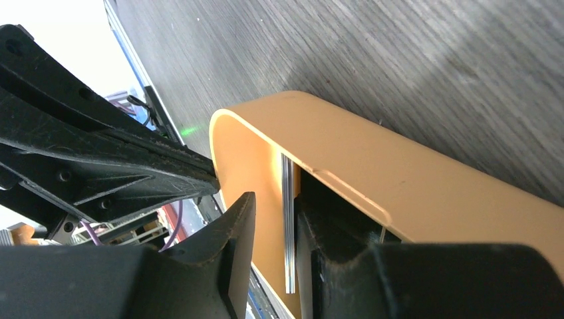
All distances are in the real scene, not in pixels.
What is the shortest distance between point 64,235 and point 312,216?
0.485 ft

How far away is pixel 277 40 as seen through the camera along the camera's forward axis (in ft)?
0.467

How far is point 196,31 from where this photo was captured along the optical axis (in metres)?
0.224

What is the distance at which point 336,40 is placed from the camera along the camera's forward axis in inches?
4.40

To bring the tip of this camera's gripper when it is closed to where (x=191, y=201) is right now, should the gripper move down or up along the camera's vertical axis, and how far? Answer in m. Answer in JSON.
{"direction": "down", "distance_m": 0.050}

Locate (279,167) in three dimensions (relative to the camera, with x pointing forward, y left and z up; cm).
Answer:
(17.3, 0.0, -0.2)

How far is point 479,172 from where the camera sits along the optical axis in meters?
0.078

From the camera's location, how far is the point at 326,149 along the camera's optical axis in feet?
0.283

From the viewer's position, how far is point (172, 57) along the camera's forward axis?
302mm

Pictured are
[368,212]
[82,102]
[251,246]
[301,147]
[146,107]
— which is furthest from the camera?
[146,107]

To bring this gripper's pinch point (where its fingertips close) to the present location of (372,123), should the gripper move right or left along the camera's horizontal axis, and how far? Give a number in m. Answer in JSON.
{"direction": "right", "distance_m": 0.037}

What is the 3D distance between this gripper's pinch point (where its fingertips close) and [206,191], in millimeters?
42

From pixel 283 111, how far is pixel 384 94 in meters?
0.038

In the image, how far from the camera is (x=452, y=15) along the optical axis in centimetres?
7.6

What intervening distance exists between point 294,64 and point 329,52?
25mm

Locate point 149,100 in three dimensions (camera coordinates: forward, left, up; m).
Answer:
(0.454, 0.204, 0.099)

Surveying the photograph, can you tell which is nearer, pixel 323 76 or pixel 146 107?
pixel 323 76

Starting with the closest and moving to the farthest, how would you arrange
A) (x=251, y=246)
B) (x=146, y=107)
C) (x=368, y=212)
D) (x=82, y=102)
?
(x=368, y=212) → (x=251, y=246) → (x=82, y=102) → (x=146, y=107)

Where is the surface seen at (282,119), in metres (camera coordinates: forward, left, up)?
(0.106, -0.002, 0.016)

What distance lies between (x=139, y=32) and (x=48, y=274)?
0.438 m

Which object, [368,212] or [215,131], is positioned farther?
[215,131]

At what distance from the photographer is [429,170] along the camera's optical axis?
3.04 inches

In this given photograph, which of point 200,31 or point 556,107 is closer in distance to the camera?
point 556,107

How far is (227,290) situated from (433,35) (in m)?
0.088

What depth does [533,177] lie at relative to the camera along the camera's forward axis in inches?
2.92

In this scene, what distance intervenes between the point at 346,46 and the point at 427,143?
4.7 cm

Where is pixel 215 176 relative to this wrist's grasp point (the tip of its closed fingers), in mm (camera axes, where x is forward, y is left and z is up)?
(17, 33, 10)
